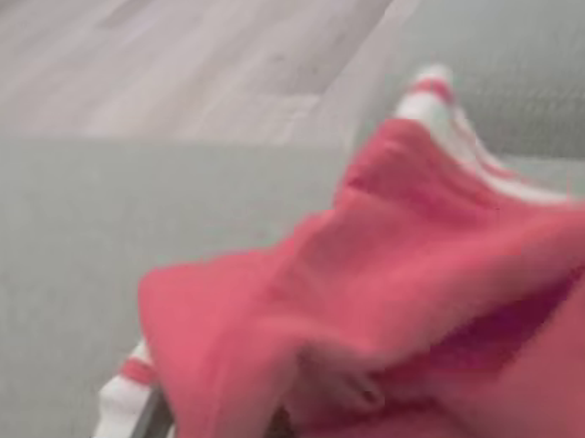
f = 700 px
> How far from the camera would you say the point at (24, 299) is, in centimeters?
29.7cm
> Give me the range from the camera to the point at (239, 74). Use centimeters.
142.0cm
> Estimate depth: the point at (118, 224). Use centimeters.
34.3cm
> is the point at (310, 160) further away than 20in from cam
no
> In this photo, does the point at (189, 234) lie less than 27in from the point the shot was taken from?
yes
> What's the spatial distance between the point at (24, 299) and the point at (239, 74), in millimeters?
1166mm
